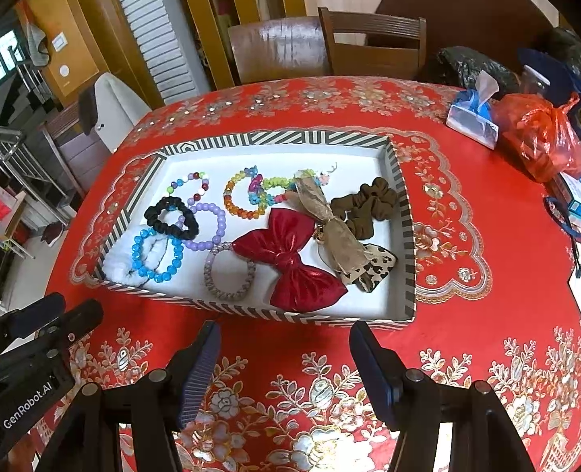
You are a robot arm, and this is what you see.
Given the shiny red fabric bow @ column 291, row 262 and the blue-and-white tissue pack @ column 472, row 118, return the one closer to the camera.
(1) the blue-and-white tissue pack
(2) the shiny red fabric bow
(2)
What depth does the camera see the brown scrunchie @ column 363, row 203 at?
(1) 91in
(2) 9in
(3) 43in
(4) 20in
(2)
How far does the camera sit from the tan ribbon bow @ column 331, row 223?
(1) 13in
(2) 9in
(2)
Give an estimate of the distance between the point at column 286, row 274 and the blue-and-white tissue pack @ column 472, row 118.
(1) 16in
(2) 4in
(3) 2in
(4) 8in
(1)
Depth check: which is nearer the camera, the point at column 319, row 145 or the point at column 269, row 66?
(1) the point at column 319, row 145
(2) the point at column 269, row 66
(1)
Between the shiny red fabric bow @ column 291, row 262 and the brown scrunchie @ column 363, row 203, how far is it?
(1) 2in
(2) 4in
(3) 6in
(2)
Is the point at column 346, row 222 out past 3.7in from the camera?
(1) No
(2) Yes
(2)
the depth at the point at column 313, row 279?
(1) 20in
(2) 8in
(3) 13in
(2)
